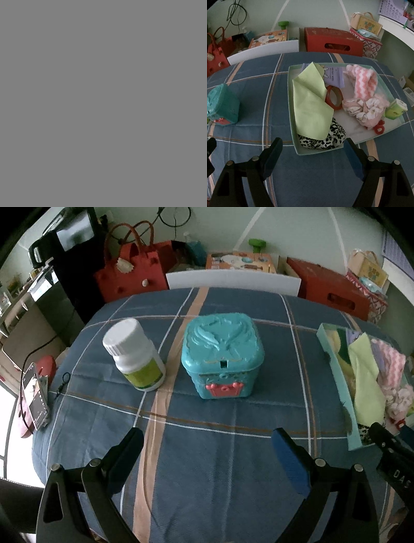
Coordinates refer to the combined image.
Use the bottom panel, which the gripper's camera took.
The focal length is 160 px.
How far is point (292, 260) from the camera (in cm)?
43.0
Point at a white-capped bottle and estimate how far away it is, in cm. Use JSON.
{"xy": [134, 355], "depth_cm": 17.4}
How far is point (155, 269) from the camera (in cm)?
38.3
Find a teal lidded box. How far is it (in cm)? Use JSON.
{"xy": [222, 356], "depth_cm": 14.3}
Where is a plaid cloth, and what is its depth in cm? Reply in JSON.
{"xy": [207, 465], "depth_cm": 17.1}
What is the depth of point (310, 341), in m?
0.25
